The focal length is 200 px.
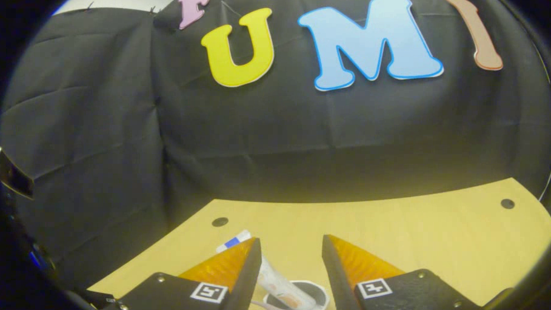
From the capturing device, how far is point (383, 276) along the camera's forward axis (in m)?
0.07

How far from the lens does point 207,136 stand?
2.414 feet

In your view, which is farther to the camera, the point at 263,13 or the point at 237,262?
the point at 263,13

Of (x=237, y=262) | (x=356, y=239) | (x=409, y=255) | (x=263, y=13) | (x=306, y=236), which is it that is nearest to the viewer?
(x=237, y=262)

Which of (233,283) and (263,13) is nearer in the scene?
(233,283)

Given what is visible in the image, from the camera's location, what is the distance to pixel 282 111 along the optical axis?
57.5cm

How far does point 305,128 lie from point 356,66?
0.25m

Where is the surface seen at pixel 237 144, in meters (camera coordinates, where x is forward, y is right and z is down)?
(0.683, -0.137, -0.044)

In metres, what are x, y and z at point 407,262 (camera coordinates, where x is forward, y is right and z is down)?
(0.244, 0.239, 0.228)

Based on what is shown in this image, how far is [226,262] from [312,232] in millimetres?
375

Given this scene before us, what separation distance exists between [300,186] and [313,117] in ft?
0.83

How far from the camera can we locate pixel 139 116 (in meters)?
0.76

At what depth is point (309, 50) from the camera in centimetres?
47.6

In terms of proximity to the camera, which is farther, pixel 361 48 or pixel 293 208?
pixel 293 208

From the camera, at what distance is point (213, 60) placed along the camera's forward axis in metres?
0.63

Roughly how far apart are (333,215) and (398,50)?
1.713 ft

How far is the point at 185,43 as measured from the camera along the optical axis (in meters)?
0.66

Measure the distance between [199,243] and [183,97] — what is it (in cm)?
65.6

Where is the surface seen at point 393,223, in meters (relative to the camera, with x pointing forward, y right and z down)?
(0.370, 0.274, 0.185)

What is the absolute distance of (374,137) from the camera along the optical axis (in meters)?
0.46

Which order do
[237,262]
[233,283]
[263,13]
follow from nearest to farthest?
[233,283]
[237,262]
[263,13]

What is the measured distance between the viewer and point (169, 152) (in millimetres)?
880

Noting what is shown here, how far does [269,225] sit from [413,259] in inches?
14.33
